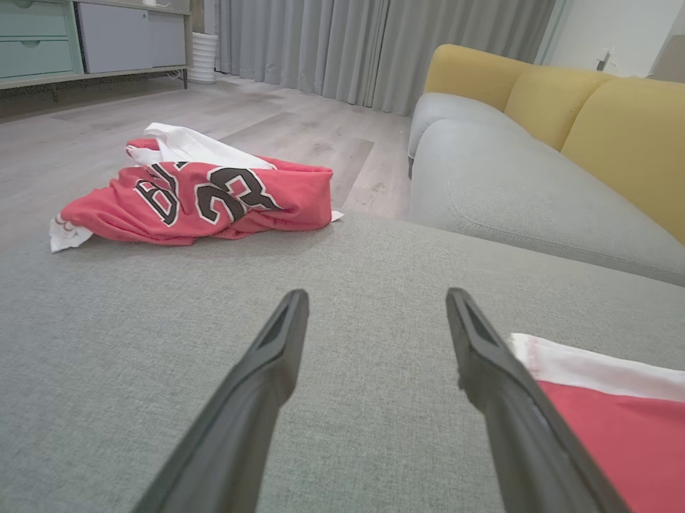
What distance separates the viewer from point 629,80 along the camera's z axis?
1186 millimetres

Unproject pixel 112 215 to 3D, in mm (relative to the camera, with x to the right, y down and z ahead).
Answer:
(-191, -34, 306)

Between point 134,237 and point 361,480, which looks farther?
point 134,237

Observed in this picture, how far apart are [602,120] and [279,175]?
1400mm

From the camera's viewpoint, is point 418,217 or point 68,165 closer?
point 418,217

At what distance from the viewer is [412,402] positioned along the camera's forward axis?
0.693 ft

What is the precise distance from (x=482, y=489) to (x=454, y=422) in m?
0.038

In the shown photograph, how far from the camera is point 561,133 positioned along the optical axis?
150.1 centimetres

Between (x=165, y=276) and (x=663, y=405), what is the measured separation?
0.381m

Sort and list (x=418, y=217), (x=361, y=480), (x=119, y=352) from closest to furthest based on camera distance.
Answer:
(x=361, y=480) < (x=119, y=352) < (x=418, y=217)

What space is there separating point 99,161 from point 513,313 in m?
1.585

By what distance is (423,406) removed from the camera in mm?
209

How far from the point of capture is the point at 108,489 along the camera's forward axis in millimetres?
163

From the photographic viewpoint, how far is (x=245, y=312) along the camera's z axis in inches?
10.32

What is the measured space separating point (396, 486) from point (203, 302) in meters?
0.183

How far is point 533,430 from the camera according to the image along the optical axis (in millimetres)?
58

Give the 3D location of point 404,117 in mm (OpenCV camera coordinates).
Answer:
(614, -1362, 3407)

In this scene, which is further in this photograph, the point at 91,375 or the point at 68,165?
the point at 68,165

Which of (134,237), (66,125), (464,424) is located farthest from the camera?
(66,125)

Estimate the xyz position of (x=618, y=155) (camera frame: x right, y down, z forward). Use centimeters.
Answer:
(90.0, -33.3, 105.0)

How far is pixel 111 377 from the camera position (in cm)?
20.9

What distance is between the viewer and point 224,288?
28.2cm

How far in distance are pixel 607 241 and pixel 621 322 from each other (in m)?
0.368
